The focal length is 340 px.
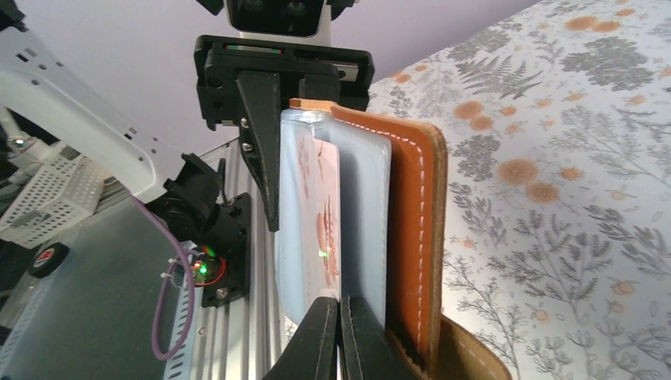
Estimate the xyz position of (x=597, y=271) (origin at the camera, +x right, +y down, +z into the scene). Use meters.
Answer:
(0.229, 0.069, 0.295)

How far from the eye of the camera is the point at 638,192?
1.068ft

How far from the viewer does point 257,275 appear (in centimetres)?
45.6

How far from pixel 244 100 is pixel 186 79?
555 millimetres

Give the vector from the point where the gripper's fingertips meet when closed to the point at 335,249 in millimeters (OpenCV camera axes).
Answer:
(-2, -17, 6)

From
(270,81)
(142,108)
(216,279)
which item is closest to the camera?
(270,81)

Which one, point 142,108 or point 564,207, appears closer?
point 564,207

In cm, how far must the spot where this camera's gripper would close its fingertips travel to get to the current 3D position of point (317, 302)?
1.3

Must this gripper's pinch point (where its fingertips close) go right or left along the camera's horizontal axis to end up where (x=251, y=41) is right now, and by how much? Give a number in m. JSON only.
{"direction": "left", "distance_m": 0.049}

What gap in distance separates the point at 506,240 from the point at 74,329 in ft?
2.109

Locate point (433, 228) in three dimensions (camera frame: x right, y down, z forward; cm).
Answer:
(2.0, 0.7, 7.0)

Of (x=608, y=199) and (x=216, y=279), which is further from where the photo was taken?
(x=216, y=279)

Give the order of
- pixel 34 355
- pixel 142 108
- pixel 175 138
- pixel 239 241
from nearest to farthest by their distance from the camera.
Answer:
pixel 239 241
pixel 34 355
pixel 142 108
pixel 175 138

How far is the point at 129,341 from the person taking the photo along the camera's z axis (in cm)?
46.8

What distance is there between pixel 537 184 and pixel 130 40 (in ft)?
2.193

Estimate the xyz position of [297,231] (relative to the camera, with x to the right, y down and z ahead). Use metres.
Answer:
(-0.016, 0.015, 0.135)

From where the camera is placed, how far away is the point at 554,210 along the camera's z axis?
0.348 meters

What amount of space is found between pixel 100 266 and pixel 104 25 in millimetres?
424

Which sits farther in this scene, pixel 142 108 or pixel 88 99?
pixel 142 108

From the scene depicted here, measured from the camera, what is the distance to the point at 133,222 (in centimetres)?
68.7

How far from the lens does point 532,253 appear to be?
12.95 inches

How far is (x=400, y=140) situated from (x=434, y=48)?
0.685 metres

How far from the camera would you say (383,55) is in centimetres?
66.6

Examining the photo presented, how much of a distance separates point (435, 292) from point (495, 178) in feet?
1.228

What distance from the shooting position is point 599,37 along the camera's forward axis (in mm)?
492

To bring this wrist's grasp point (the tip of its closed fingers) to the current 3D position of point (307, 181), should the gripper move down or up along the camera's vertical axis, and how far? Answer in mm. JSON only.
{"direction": "up", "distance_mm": 38}

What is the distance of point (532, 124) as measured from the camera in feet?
1.427
